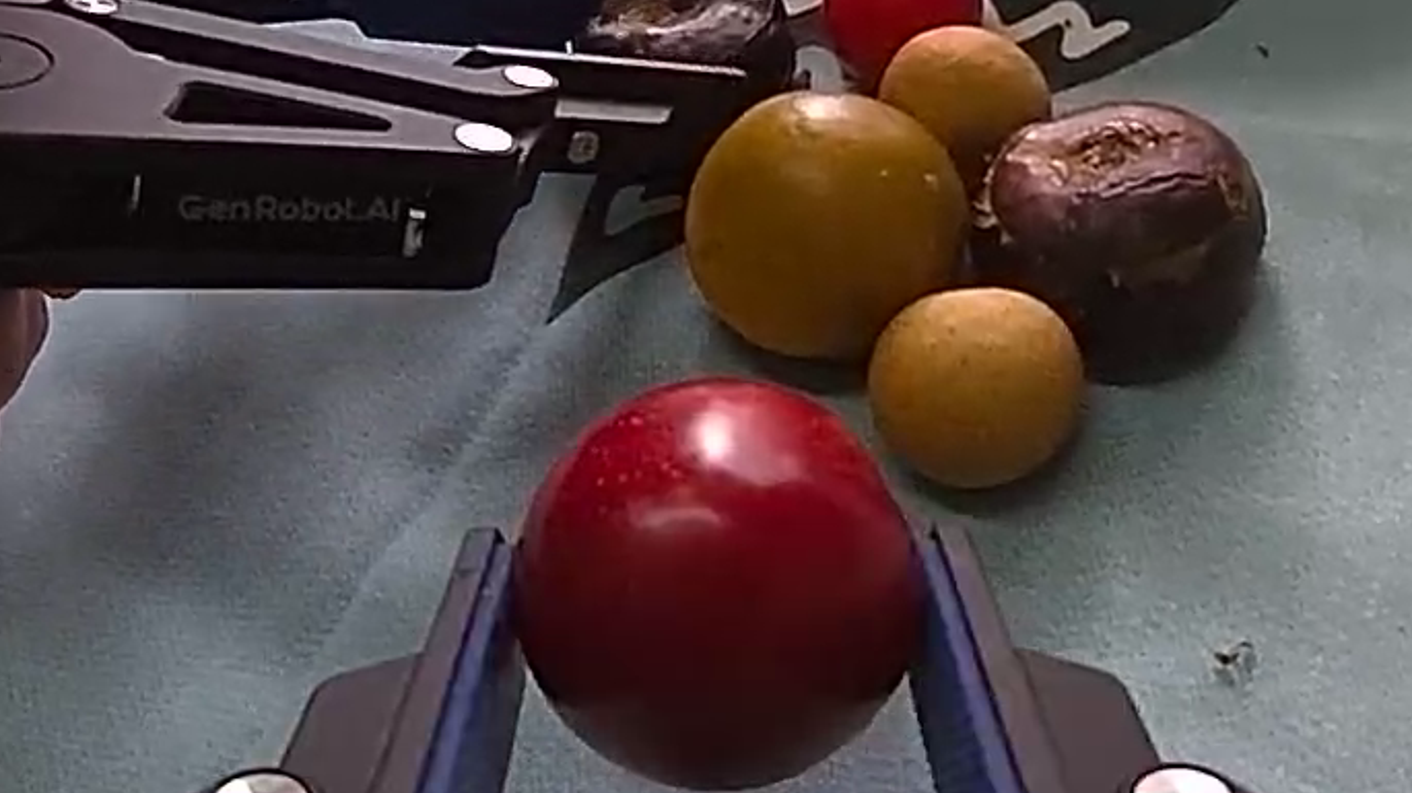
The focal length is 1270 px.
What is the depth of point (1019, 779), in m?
0.082
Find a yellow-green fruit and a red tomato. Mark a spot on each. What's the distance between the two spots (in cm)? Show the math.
Yellow-green fruit: at (976, 382), depth ≈ 14.8 cm
Red tomato: at (714, 559), depth ≈ 9.9 cm
Offset in the image plane ≈ 3.2 cm
Depth offset = 14.8 − 9.9 = 4.9 cm
Straight-line distance = √(offset in the image plane² + depth offset²) = √(3.2² + 4.9²) = 5.9 cm
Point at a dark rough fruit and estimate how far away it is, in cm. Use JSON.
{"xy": [1126, 215], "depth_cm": 15.9}
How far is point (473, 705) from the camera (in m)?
0.094
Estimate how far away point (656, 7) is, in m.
0.229
